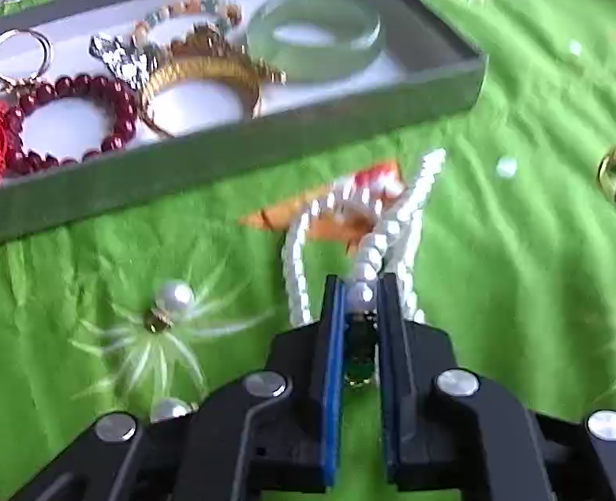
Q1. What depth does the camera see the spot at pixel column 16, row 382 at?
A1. 15 cm

